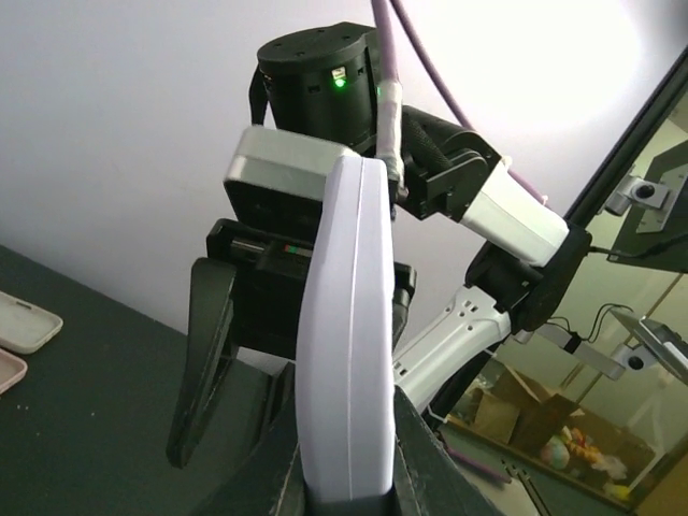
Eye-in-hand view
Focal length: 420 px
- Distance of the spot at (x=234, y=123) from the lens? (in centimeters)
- It's roughly 66.5 centimeters from the lens.
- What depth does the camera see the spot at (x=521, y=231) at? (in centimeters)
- The camera is 37.8 centimeters from the spot at (x=521, y=231).
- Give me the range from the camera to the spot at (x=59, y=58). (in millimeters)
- Its depth is about 626 millimeters.
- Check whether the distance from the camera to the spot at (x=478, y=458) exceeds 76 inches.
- no
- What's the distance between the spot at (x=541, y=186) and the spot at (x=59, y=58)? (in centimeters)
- That's roughly 78.2 centimeters.
